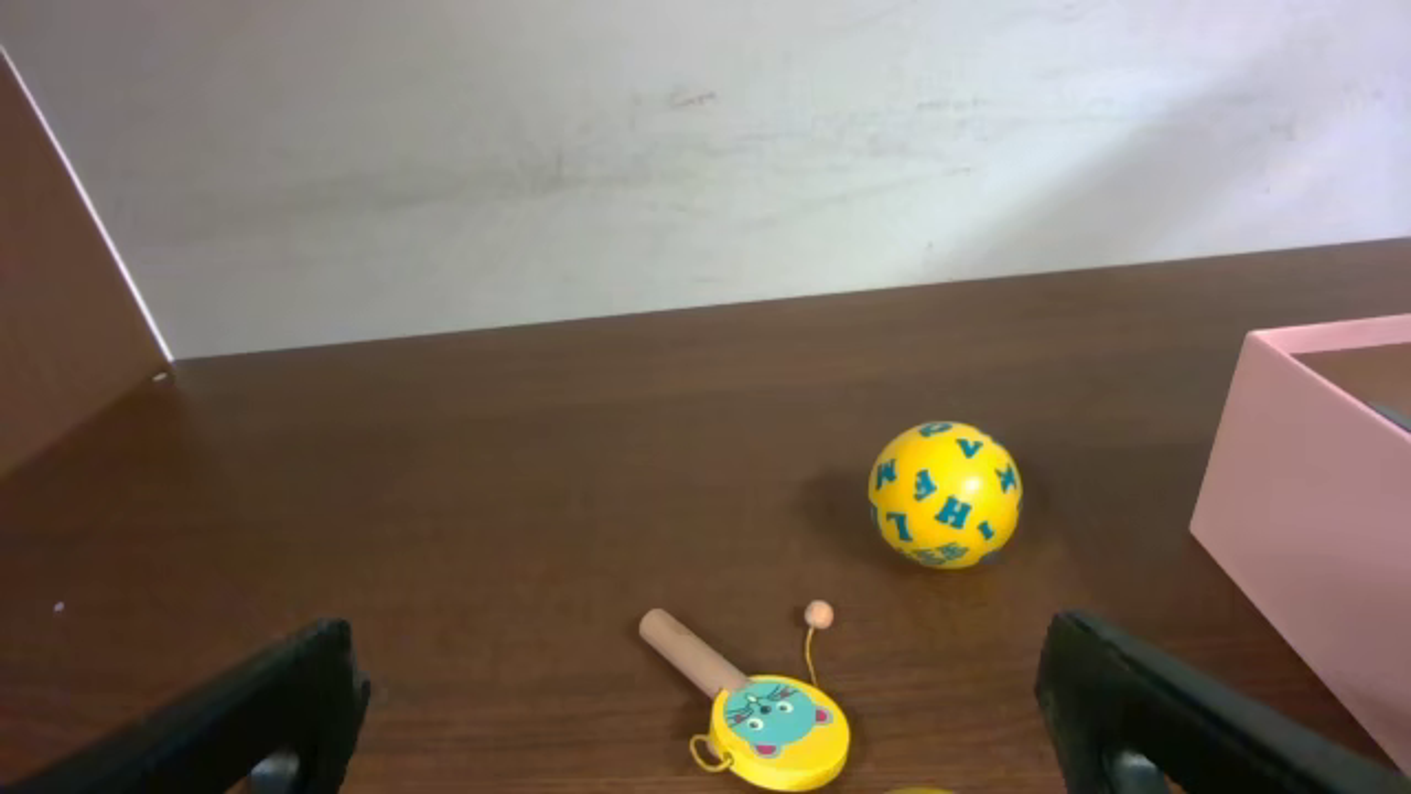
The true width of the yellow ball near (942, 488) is 6 cm.
